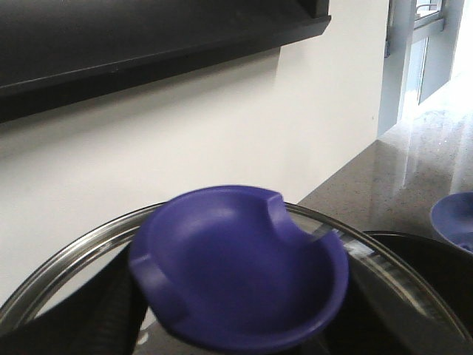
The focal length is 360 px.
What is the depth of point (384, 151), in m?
0.820
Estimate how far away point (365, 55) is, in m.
0.724
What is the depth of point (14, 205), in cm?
29.8
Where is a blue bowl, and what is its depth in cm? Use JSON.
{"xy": [230, 276], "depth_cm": 10.6}
